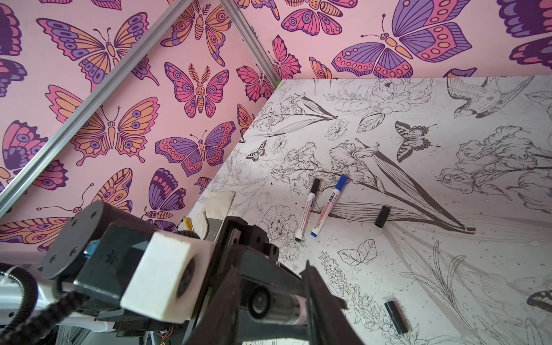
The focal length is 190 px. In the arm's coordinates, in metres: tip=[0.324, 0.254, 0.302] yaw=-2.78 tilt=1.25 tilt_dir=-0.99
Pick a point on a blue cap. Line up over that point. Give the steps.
Blue cap: pixel (343, 177)
Where the gripper would land: (378, 322)
Offset right in the image ≈ 0.015 m (measured parallel to the ground, though from here the point appears left of the landing spot)
Offset up in the image ≈ 0.229 m
Image right, in the arm's axes = (cos(yaw), sin(yaw)) = (cos(-2.78), sin(-2.78)) = (-0.935, -0.354)
Image up, in the arm's axes = (-sin(yaw), cos(yaw)) = (0.354, -0.935)
Move = offset right * image right + offset up * image up = 0.015 * (-0.935, -0.354) + 0.229 * (0.354, -0.935) = (0.067, -0.219) m
Target = tip + move = (0.324, 0.254) + (0.067, -0.219) = (0.391, 0.035) m
Distance to move = sqrt(0.067^2 + (-0.219)^2) = 0.229 m
Lined up before the move (within 0.02 m)? 0.229 >= 0.02, so no
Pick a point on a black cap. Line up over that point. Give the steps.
Black cap: pixel (317, 181)
Where the gripper would land: (378, 322)
Offset right in the image ≈ -0.043 m
Offset up in the image ≈ 0.245 m
Image right, in the arm's axes = (cos(yaw), sin(yaw)) = (cos(-2.78), sin(-2.78)) = (-0.935, -0.354)
Image up, in the arm's axes = (-sin(yaw), cos(yaw)) = (0.354, -0.935)
Move = offset right * image right + offset up * image up = -0.043 * (-0.935, -0.354) + 0.245 * (0.354, -0.935) = (0.127, -0.214) m
Target = tip + move = (0.324, 0.254) + (0.127, -0.214) = (0.451, 0.040) m
Distance to move = sqrt(0.127^2 + (-0.214)^2) = 0.249 m
Lined up before the move (within 0.02 m)? 0.249 >= 0.02, so no
